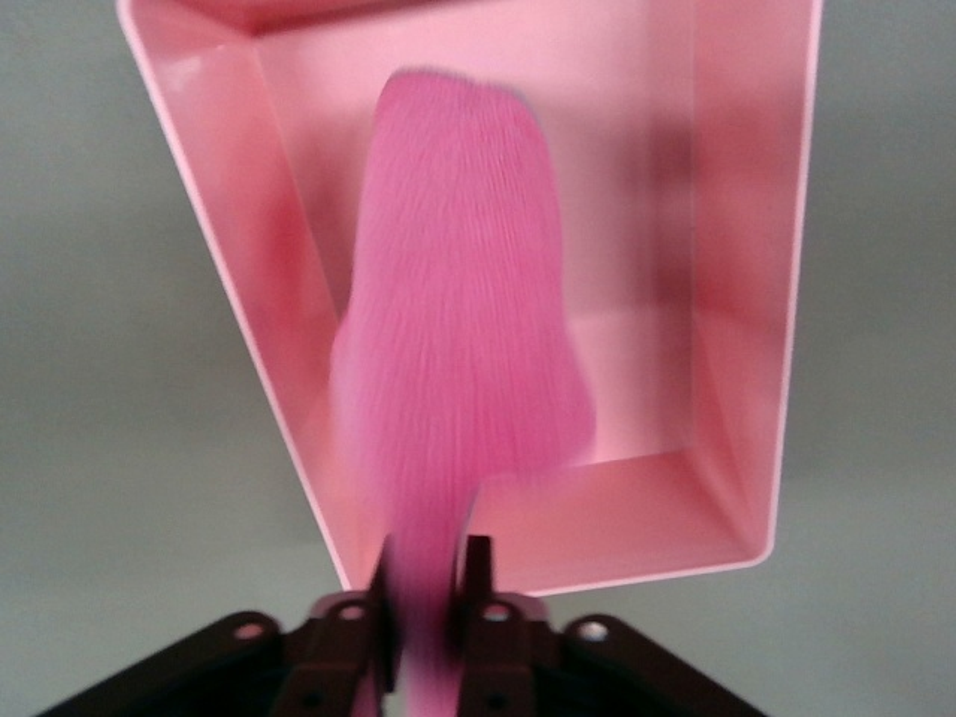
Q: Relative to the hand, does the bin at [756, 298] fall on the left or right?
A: Right.
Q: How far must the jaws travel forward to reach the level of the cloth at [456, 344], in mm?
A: Approximately 11 millimetres.
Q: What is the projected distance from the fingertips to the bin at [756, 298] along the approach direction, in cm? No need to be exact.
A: Approximately 13 centimetres.
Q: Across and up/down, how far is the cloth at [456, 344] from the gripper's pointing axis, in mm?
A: 4 millimetres to the right, 64 millimetres up.
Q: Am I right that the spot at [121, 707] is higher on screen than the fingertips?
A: No.
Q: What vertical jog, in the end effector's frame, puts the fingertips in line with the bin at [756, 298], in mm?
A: 76 millimetres up.
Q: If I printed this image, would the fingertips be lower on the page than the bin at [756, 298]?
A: Yes.
